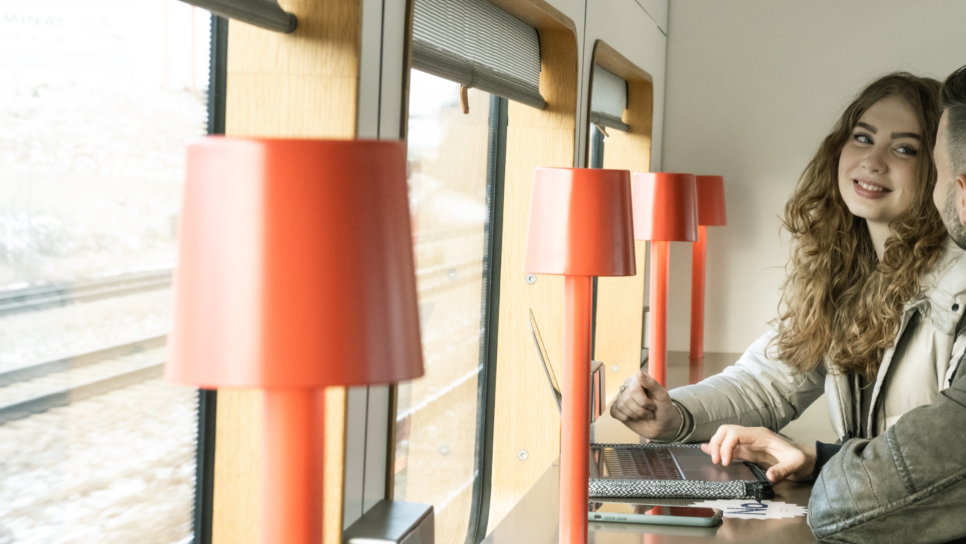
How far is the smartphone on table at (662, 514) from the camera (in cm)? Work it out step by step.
Opposite edges: (589, 511), (721, 518)
Actual size ≈ 21.1 cm
Apparent size = √((721 - 589)² + (518 - 511)²) = 132 px
Focal length ≈ 1010 px
Depth = focal length × actual size / apparent size = 1010 × 21.1 / 132 = 161.4 cm
